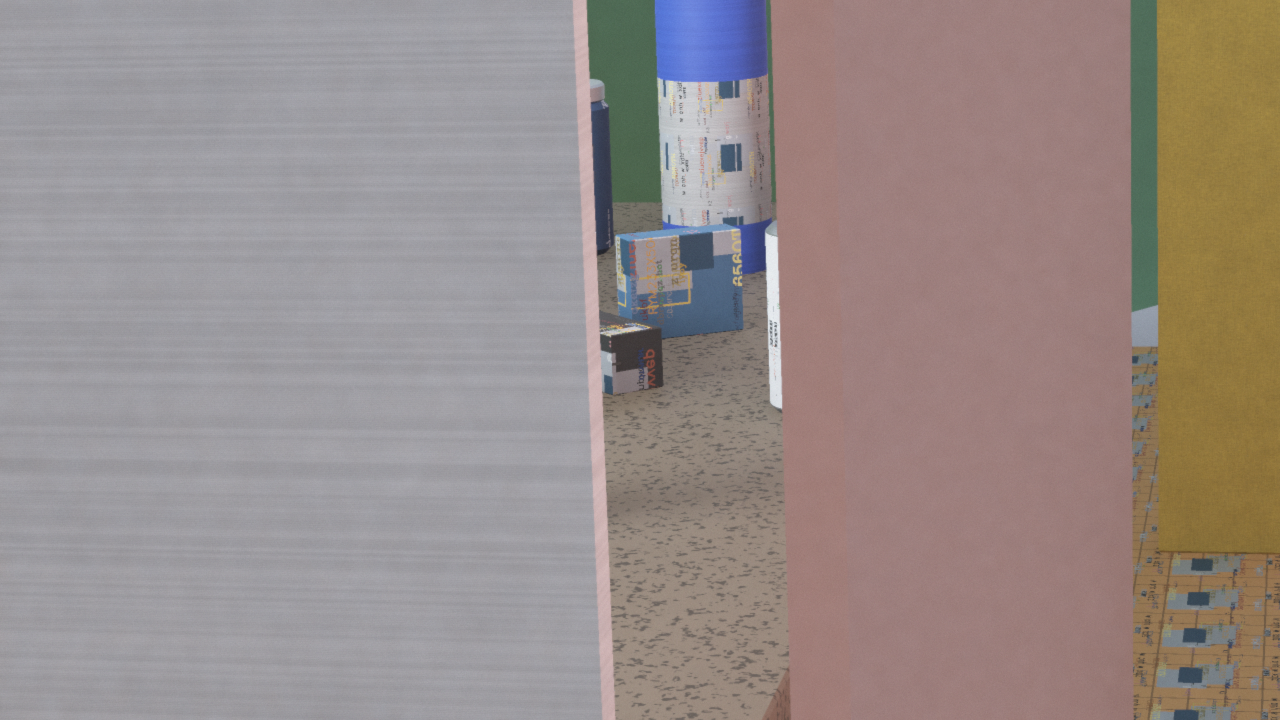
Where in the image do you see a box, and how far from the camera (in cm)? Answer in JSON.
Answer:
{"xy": [682, 279], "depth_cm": 229.9}

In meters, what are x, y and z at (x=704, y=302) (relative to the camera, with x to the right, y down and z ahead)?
(0.047, -0.042, 2.309)

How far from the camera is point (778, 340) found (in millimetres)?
2044

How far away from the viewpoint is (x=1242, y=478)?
5087 millimetres

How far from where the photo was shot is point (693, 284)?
230.3 centimetres

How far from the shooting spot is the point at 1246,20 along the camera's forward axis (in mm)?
4932

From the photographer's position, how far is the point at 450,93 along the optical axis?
1033 millimetres

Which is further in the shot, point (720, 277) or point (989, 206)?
point (720, 277)

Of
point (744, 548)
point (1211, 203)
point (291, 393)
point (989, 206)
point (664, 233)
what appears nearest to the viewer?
point (291, 393)

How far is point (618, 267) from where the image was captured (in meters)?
2.305

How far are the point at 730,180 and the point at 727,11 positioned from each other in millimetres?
133

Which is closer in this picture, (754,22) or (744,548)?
(744,548)

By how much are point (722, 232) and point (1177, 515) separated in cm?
294.9

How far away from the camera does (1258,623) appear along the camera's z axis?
4749 millimetres

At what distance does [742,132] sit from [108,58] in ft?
4.868

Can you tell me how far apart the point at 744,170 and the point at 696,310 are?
0.801ft

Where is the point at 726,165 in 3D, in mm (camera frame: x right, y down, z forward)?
(68, -153, 2514)

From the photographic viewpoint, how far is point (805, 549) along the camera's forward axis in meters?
1.042
